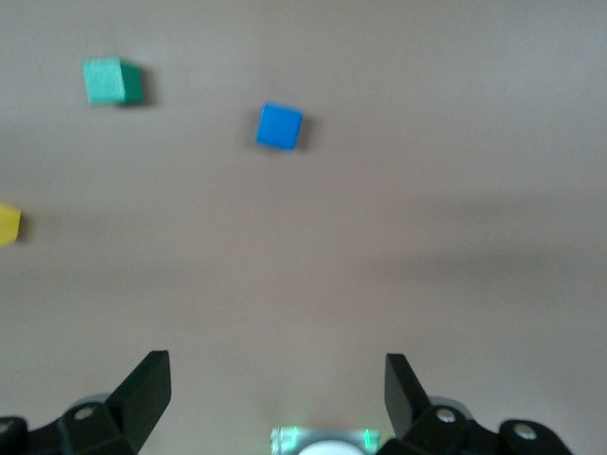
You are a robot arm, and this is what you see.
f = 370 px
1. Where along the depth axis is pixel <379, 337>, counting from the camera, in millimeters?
589 millimeters.
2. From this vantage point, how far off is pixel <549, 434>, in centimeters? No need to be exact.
10 centimeters.
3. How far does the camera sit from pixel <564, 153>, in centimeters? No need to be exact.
50 centimeters.
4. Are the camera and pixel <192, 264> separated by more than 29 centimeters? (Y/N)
Y.
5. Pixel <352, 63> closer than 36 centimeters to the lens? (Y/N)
N.
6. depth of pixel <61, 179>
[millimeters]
542 millimeters.
